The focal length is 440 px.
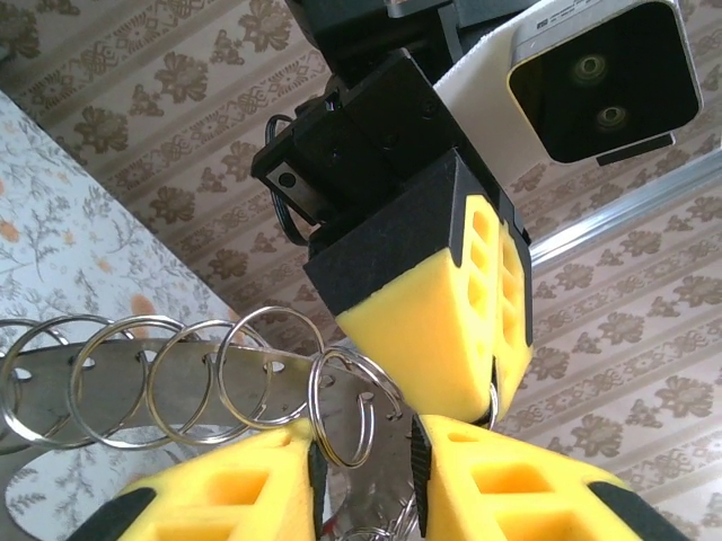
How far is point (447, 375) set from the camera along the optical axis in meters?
0.102

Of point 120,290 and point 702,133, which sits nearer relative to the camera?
point 120,290

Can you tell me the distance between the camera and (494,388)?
104mm

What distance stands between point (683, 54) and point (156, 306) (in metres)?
0.575

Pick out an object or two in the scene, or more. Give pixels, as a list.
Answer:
- flat metal plate (51,388)

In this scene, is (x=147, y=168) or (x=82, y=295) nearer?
(x=82, y=295)

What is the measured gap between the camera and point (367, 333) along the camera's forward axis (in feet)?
0.361

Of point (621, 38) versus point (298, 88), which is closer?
point (621, 38)

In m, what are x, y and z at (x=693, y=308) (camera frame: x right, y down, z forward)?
(0.533, 0.062, 0.705)

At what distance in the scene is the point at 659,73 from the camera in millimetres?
119

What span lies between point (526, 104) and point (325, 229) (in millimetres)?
77

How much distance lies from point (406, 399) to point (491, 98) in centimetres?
9.8

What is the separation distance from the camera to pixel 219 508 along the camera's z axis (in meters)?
0.060

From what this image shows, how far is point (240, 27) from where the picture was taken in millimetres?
569

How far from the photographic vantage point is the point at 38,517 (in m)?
0.313

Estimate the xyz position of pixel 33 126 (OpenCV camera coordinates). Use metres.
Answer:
(-0.388, -0.168, 0.510)

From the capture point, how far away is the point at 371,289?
11.4 cm
